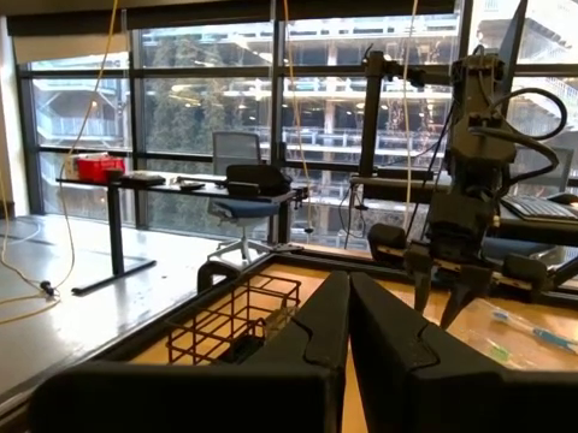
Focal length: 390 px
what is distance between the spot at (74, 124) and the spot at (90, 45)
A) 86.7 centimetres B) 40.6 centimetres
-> A
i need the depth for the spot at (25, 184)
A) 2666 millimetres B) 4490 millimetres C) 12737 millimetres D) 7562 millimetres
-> B
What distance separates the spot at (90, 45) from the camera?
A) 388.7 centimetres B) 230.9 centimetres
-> A
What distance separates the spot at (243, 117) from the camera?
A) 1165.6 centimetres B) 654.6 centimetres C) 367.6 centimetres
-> C
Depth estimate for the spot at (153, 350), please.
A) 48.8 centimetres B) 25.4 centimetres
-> A
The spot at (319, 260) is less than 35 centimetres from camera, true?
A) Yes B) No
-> B
